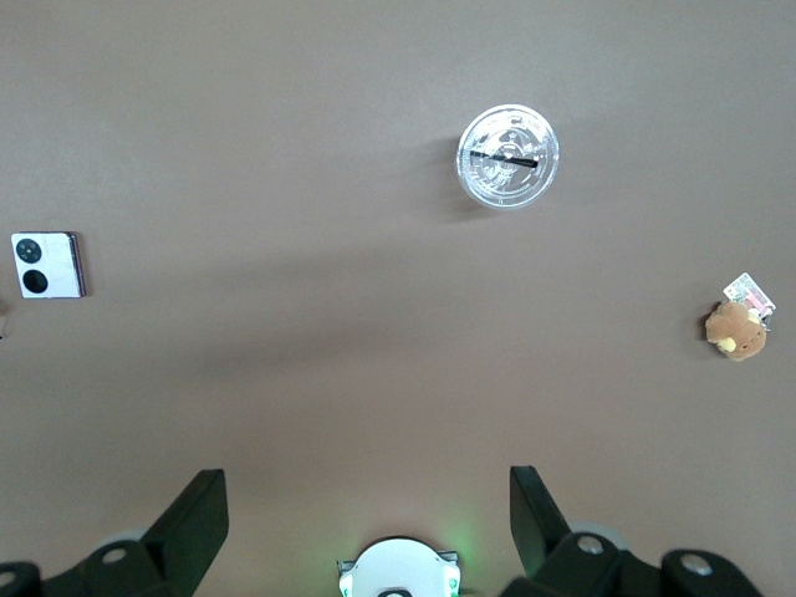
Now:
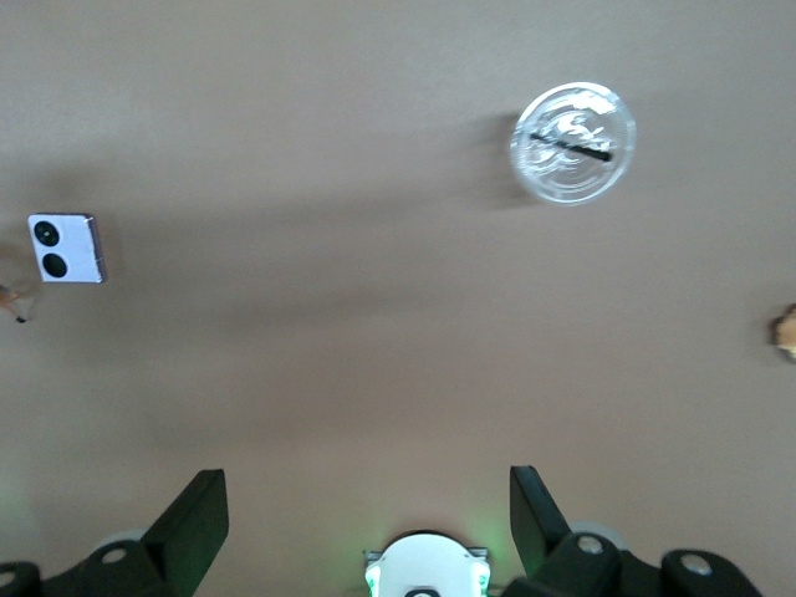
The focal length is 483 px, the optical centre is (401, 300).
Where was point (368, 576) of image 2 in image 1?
[342, 586]
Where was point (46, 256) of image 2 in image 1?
[27, 273]
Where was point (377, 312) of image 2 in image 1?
[345, 320]
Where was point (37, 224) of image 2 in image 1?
[20, 242]
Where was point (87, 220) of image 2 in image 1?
[69, 238]
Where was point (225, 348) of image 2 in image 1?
[200, 360]
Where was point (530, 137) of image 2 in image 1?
[471, 151]
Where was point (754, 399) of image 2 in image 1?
[692, 392]
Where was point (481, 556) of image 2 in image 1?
[452, 560]
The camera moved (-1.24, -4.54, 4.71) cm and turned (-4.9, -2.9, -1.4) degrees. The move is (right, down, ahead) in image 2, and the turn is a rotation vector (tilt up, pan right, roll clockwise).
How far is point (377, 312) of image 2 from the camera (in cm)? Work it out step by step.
Match in image 1: (345, 320)
Lens distortion: small
Without the rotation = (345, 320) rotated by (4.9, 2.9, 1.4) degrees = (370, 278)
Disparity in y = 278 − 312 = -34 px
Pixels from centre = 278 − 300 = -22 px
Depth = (focal length × move down − pixels from centre × move ahead) / disparity = (483 × (-4.54) − (-22) × 4.71) / (-34) = (-2192.82 − (-103.62)) / (-34) = -2089.2 / (-34) = 61.4 cm
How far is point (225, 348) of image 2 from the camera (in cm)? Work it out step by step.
Match in image 1: (200, 360)
Lens distortion: small
Without the rotation = (200, 360) rotated by (4.9, 2.9, 1.4) degrees = (228, 313)
Disparity in y = 313 − 348 = -35 px
Pixels from centre = 313 − 300 = 13 px
Depth = (focal length × move down − pixels from centre × move ahead) / disparity = (483 × (-4.54) − 13 × 4.71) / (-35) = (-2192.82 − 61.23) / (-35) = -2254.05 / (-35) = 64.4 cm
